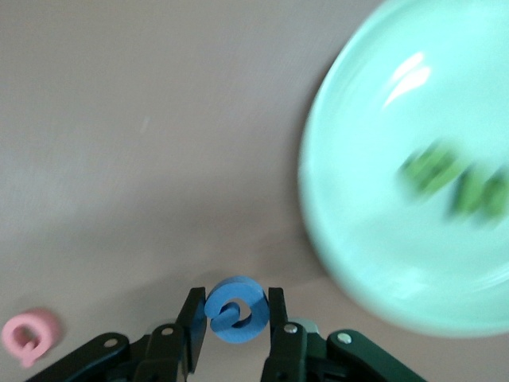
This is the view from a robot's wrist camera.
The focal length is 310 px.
Tell me if the chunky blue letter at (236, 309) would slide into a 10 millimeters opening without touching the sides. Nope.
How far away from the viewer does the chunky blue letter at (236, 309) sit? 149 millimeters.
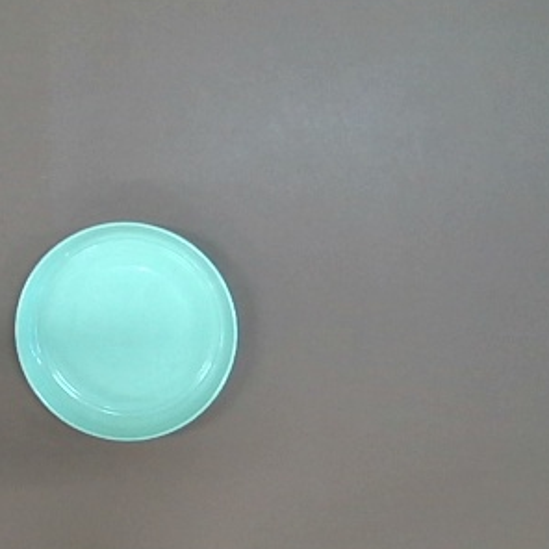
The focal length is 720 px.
Tell me if the green plate at (127, 332) would slide into a 470 millimeters opening without touching the sides. Yep.
How far away from the viewer does the green plate at (127, 332) sit? 663 millimeters.
